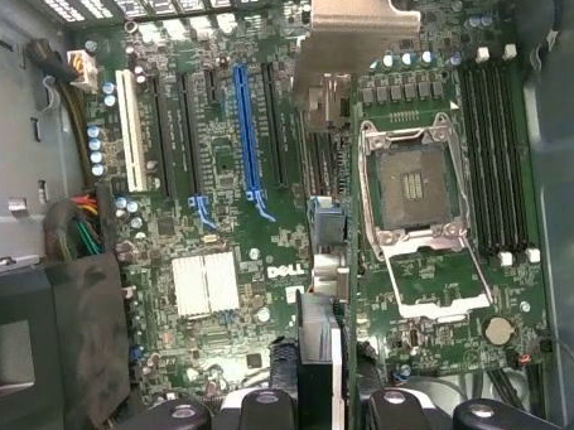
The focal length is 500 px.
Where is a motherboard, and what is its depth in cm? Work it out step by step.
Pixel: (216, 177)
Endpoints: (101, 212), (528, 154)
Size in pixels = √((528 − 101)² + (212 − 154)²) = 431 px
True size ≈ 31.0 cm
Depth = focal length × true size ÷ size in pixels = 500 × 31.0 ÷ 431 = 36.0 cm
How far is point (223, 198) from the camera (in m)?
0.36
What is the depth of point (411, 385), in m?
0.37
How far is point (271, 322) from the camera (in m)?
0.36
